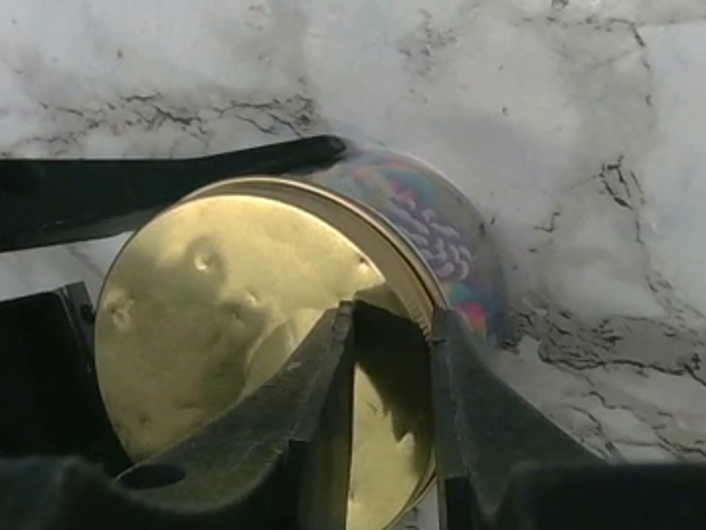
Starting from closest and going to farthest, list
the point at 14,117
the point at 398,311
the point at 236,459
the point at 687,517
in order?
1. the point at 687,517
2. the point at 236,459
3. the point at 398,311
4. the point at 14,117

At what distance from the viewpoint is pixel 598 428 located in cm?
20.4

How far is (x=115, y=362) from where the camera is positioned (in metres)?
0.180

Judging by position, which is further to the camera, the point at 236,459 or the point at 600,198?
the point at 600,198

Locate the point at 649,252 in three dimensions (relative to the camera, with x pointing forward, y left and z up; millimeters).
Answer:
(187, -74, 3)

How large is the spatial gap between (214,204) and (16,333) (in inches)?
3.01

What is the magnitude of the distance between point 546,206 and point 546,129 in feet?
0.065

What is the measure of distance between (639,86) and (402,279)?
78mm

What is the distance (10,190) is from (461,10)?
0.114 metres

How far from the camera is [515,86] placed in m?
0.192

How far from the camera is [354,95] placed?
0.695 feet

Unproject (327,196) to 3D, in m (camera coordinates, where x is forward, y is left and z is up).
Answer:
(0.161, 0.005, 0.014)

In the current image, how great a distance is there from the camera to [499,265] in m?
0.205

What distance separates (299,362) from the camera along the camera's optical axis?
4.56 inches

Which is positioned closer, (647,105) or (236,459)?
(236,459)

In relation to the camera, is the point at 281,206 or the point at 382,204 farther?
the point at 382,204

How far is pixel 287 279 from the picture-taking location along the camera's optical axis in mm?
158

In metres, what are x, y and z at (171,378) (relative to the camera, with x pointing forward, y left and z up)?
(0.175, 0.039, -0.025)

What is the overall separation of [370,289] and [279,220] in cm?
2.3

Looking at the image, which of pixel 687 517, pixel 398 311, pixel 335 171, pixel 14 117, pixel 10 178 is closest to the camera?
pixel 687 517

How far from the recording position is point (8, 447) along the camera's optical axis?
7.20 inches

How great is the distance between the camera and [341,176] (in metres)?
0.188
